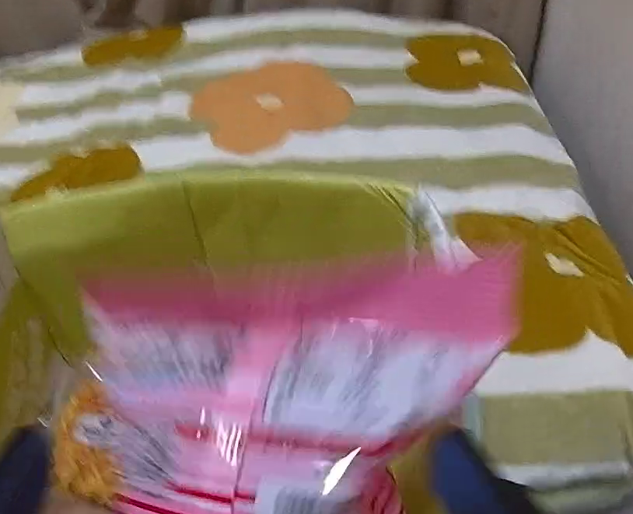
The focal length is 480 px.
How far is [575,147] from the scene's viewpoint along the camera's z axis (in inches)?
34.81

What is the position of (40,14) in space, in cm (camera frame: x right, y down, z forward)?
(-70.8, -68.4, 100.8)

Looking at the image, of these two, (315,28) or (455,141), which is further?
(315,28)

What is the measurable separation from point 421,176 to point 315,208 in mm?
437

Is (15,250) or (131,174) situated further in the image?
(131,174)

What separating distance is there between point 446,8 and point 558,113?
0.38m

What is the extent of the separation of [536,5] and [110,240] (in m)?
1.11

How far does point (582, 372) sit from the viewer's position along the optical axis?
39.4 cm

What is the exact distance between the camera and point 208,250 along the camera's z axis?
258 mm

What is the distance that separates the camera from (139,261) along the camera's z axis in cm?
25.6

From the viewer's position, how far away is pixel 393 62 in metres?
0.84

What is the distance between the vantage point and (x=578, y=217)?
1.838ft

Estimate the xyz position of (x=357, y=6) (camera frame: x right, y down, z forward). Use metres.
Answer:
(0.124, -0.627, 1.079)

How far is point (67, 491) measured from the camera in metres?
0.22

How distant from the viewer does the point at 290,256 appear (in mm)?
257

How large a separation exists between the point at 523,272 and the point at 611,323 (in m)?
0.12

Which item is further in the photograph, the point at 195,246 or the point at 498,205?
the point at 498,205
